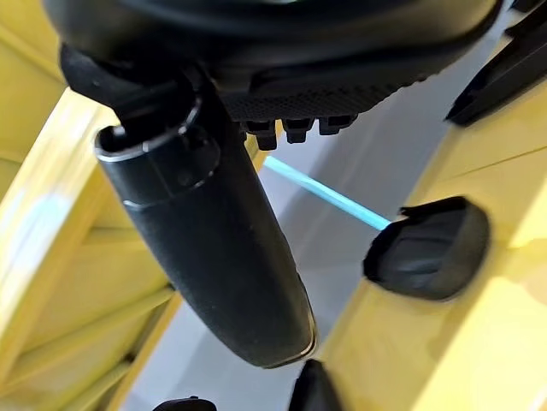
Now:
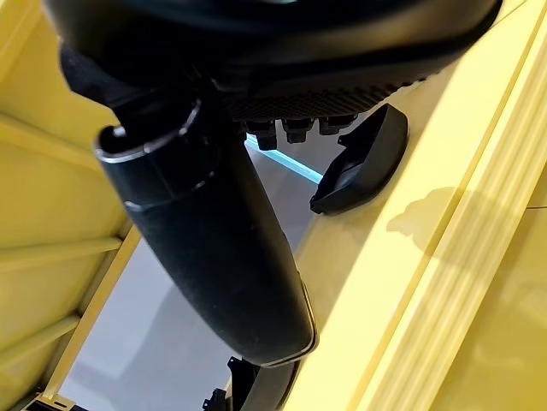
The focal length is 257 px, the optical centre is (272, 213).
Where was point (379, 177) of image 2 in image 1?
[460, 285]
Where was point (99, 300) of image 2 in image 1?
[148, 347]
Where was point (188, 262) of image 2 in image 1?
on the gripper
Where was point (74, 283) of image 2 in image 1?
[128, 335]
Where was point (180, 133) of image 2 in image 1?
on the gripper
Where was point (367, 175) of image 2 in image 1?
[446, 283]
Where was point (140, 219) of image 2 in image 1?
on the gripper
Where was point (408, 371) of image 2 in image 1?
out of view
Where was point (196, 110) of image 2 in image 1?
on the gripper
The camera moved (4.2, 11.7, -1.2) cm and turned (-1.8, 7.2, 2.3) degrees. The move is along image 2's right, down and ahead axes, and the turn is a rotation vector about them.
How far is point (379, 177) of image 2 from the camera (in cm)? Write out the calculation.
In image 1: (460, 285)
Lens distortion: small
Without the rotation = (460, 285) rotated by (1.8, -7.2, -2.3) degrees = (416, 265)
Shift in y = 265 - 177 = 88 px
Pixels from centre = 265 - 213 = 52 px
Depth = (focal length * move down - pixels from centre * move ahead) / shift = (257 * 11.7 - 52 * (-1.2)) / 88 = (3006.9 - (-62.4)) / 88 = 3069.3 / 88 = 34.9 cm
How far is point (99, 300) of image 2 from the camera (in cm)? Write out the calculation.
In image 1: (148, 347)
Lens distortion: small
Without the rotation = (148, 347) rotated by (1.8, -7.2, -2.3) degrees = (114, 352)
Shift in y = 352 - 300 = 52 px
Pixels from centre = 352 - 213 = 139 px
Depth = (focal length * move down - pixels from centre * move ahead) / shift = (257 * 11.7 - 139 * (-1.2)) / 52 = (3006.9 - (-166.8)) / 52 = 3173.7 / 52 = 61.0 cm
